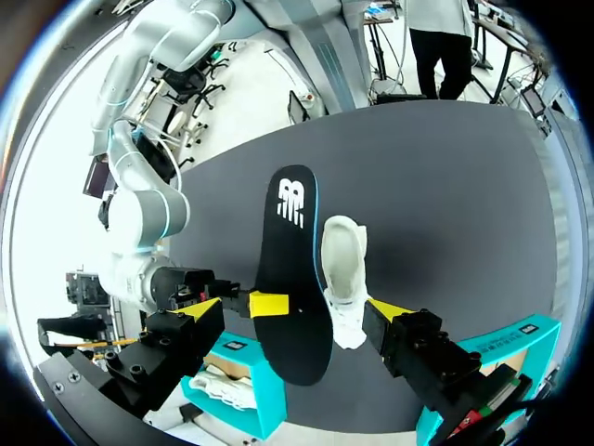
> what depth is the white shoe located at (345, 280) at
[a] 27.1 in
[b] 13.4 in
b
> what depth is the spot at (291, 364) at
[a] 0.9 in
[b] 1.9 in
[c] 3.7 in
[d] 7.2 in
d
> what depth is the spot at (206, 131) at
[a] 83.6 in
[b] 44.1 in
a
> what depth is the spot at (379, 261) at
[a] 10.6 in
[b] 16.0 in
b
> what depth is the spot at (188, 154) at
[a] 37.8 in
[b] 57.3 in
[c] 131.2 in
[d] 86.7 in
d
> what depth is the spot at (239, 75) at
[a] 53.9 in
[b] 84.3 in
b
